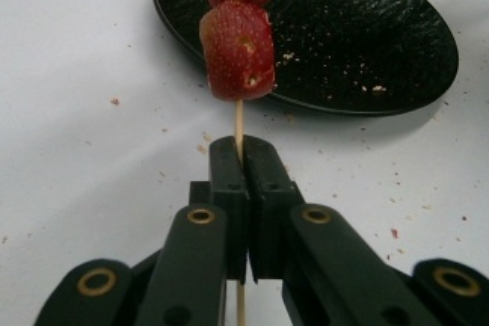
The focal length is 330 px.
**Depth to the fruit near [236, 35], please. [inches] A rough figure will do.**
It's 3 in away.

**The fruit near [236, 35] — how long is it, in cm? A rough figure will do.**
around 3 cm

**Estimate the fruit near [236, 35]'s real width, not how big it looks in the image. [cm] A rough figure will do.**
About 2 cm, judging by the image.

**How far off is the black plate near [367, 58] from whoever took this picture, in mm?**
I'd estimate 216 mm.

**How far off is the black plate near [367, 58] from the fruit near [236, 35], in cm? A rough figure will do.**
Estimated: 17 cm.

